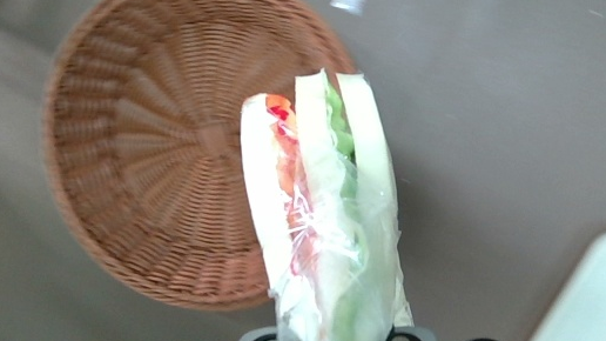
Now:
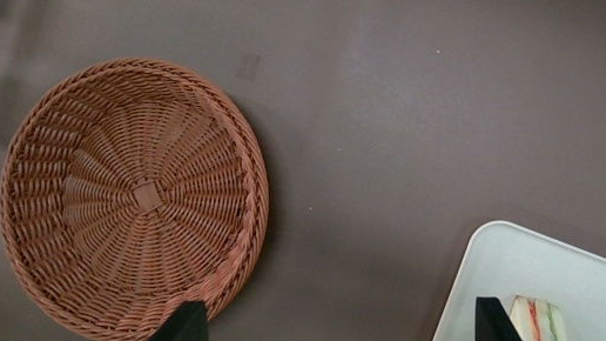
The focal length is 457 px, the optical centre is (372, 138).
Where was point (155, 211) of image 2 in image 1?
[222, 157]
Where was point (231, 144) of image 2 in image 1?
hidden
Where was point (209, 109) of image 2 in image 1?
[303, 45]
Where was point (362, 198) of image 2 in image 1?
[469, 178]
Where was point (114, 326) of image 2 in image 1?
[166, 282]
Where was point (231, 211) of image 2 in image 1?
hidden
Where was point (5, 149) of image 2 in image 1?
[49, 57]
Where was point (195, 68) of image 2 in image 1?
out of view
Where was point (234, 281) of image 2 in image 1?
hidden
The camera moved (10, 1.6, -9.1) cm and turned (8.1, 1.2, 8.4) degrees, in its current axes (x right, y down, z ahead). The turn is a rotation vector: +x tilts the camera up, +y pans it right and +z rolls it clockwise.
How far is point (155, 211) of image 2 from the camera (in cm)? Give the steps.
Same point in image 1: (222, 157)
Lens distortion: small
Without the rotation = (222, 157) rotated by (-8.1, -1.2, -8.4) degrees = (218, 246)
Shift in x = 218 - 155 = 63 px
Pixels from centre = 218 - 372 = -154 px
Depth = (focal length · move right - pixels from centre · move ahead) / shift = (457 · 10 - (-154) · (-9.1)) / 63 = (4570 - 1401.4) / 63 = 3168.6 / 63 = 50.3 cm
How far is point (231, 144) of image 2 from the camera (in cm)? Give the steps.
Same point in image 1: hidden, so can't triangulate
Estimated depth ≈ 50.8 cm
